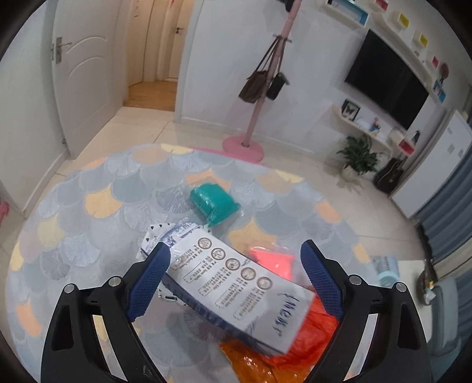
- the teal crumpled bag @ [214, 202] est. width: 37 millimeters.
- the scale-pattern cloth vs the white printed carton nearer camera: The white printed carton.
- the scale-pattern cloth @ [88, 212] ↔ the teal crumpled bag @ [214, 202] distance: 162 millimeters.
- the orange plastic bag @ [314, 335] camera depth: 110 millimeters.
